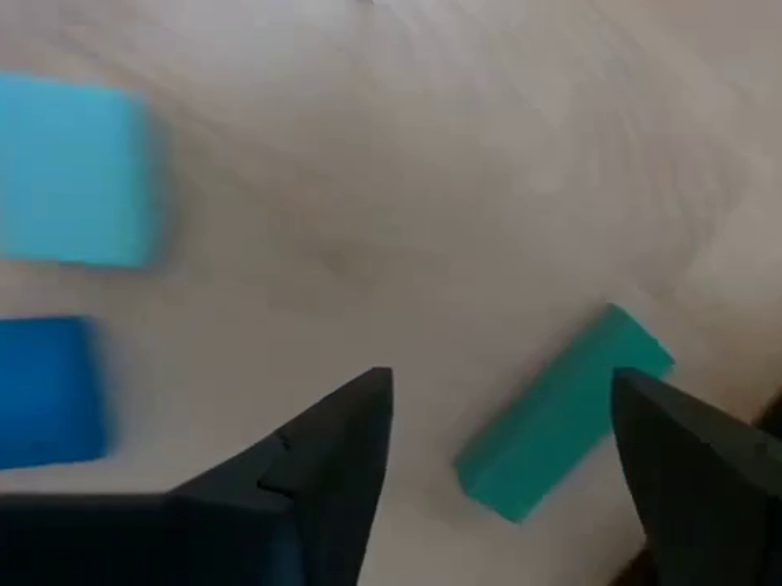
If the image is revealed gradually from the bottom up, which of the dark blue rounded block at pixel 18,391 or the light blue square block at pixel 67,168 appears last?
the light blue square block
If the dark blue rounded block at pixel 18,391 and the green rectangular bar got mixed up and traded places, where would the green rectangular bar sit relative to the dark blue rounded block at pixel 18,391 afterward, right or left?
left
Suppose the light blue square block at pixel 67,168 slid a tiny bit right within the picture. Would its on-screen distance from the green rectangular bar grow?
no
If the camera were focused on the green rectangular bar, would switching to the light blue square block at pixel 67,168 mean focusing farther away?
no
If you ran np.fliplr on the photo, which side would the light blue square block at pixel 67,168 appear on, left or right?
right
